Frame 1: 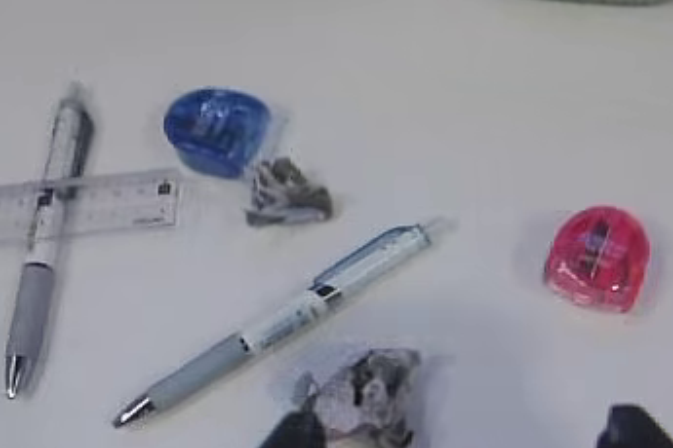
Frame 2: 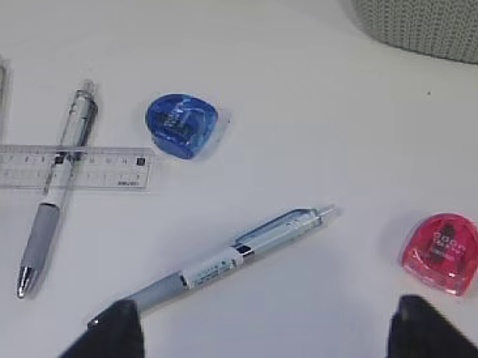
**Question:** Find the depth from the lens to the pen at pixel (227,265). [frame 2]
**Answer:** ~13.7 inches

